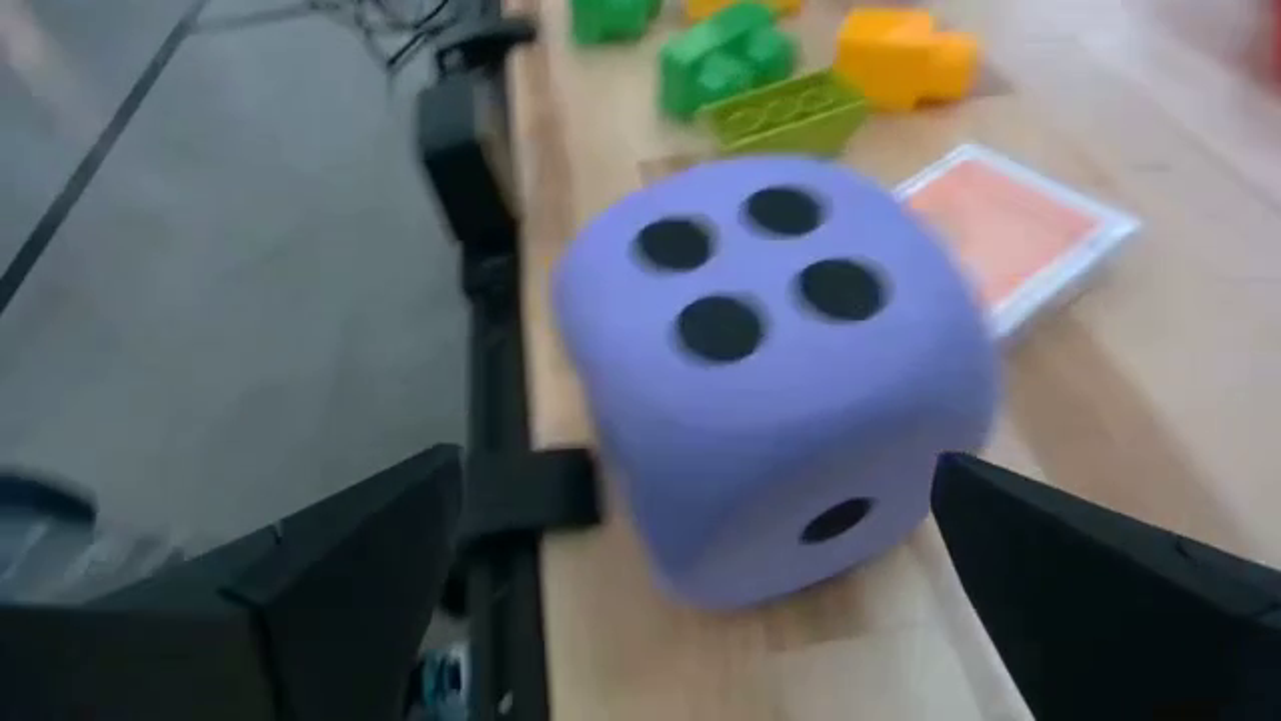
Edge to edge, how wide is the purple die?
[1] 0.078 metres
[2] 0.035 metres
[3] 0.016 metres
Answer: [1] 0.078 metres
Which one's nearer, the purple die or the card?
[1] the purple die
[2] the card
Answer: [1] the purple die
